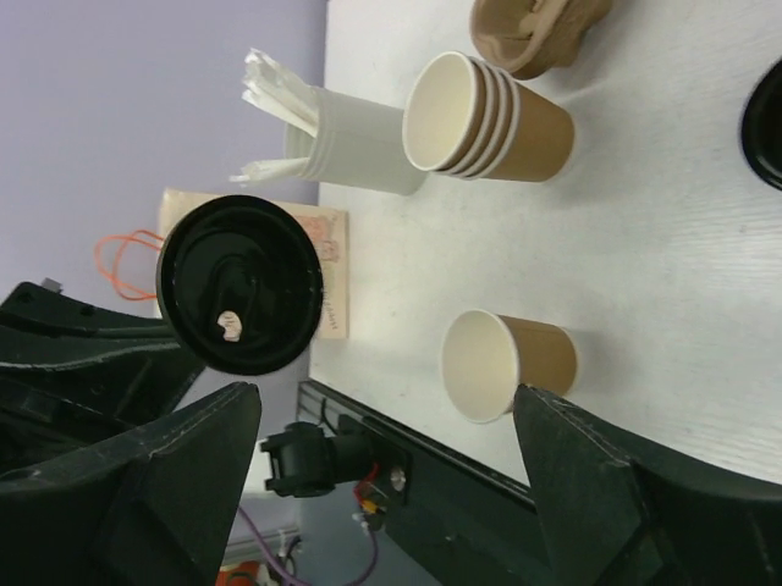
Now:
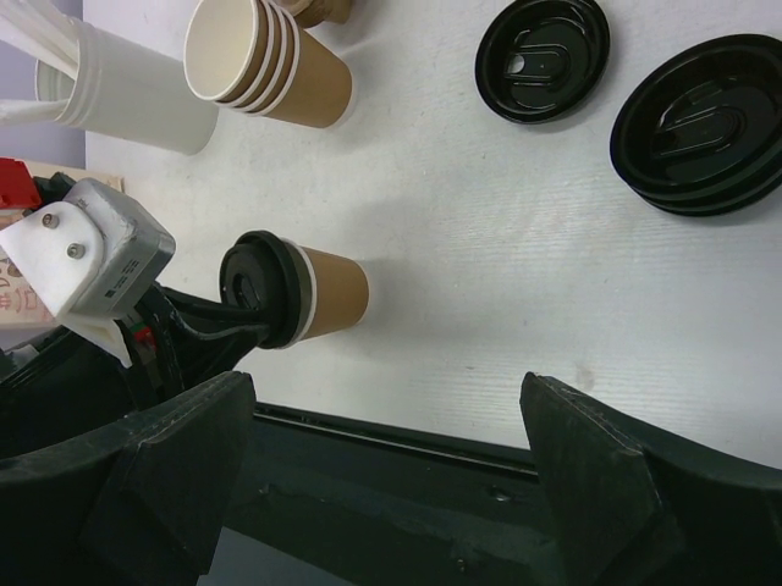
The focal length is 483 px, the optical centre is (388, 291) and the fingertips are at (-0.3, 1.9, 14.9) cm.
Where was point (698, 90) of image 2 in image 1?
out of view
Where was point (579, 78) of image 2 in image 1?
out of view
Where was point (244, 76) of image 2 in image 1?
[461, 147]
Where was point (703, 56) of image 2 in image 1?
out of view
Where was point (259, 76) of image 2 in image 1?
[475, 144]
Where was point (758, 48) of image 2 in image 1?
out of view
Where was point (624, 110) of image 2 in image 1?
out of view
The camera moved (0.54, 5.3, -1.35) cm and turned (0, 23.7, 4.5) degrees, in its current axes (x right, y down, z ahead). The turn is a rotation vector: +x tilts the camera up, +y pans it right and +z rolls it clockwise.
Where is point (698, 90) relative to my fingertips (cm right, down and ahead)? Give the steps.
Match in image 1: out of view, so can't triangulate
Estimated depth ~ 25.4 cm
Right of the camera ~ 16.5 cm
Down from the camera ~ -10.7 cm
From the fingertips = (right, down, depth) - fingertips = (16.5, -10.7, 25.4) - (-0.3, 1.9, 14.9) = (16.8, -12.6, 10.5) cm
If I closed now, would that point be between the fingertips? no
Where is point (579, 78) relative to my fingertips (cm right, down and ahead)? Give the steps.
Match in image 1: out of view, so can't triangulate
Estimated depth ~ 30.5 cm
Right of the camera ~ 12.2 cm
Down from the camera ~ -13.6 cm
From the fingertips = (right, down, depth) - fingertips = (12.2, -13.6, 30.5) - (-0.3, 1.9, 14.9) = (12.5, -15.5, 15.6) cm
If I closed now, would that point be between the fingertips? no
